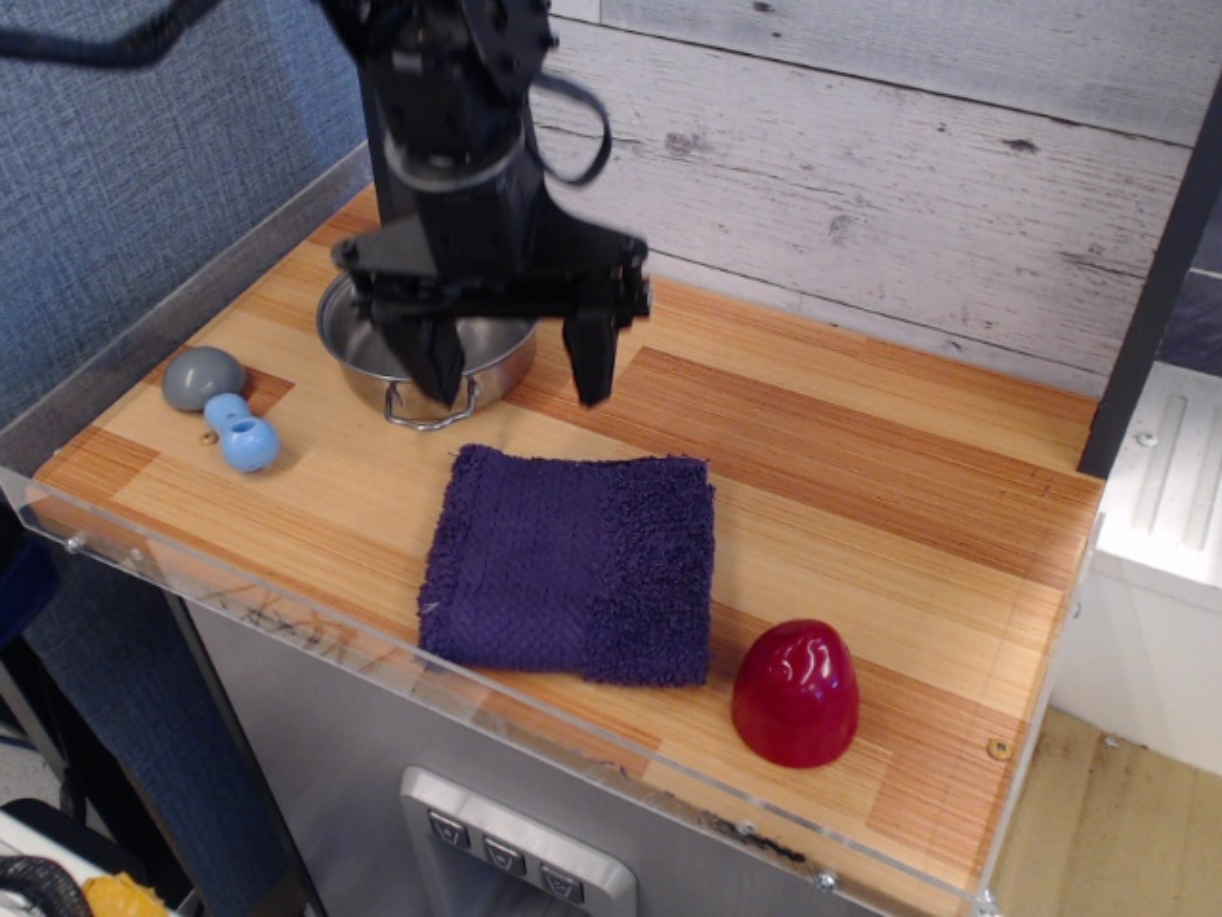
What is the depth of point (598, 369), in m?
0.391
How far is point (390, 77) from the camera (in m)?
0.306
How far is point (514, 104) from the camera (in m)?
0.316
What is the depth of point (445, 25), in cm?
30.5
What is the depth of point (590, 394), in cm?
40.4
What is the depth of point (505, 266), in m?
0.358
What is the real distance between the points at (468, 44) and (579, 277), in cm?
9.8
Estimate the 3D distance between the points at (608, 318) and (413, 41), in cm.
10.6
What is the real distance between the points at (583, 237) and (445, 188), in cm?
5.8
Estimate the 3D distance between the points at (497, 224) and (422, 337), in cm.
6.0
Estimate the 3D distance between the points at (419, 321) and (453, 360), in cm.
4.1
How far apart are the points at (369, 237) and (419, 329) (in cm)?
3.3
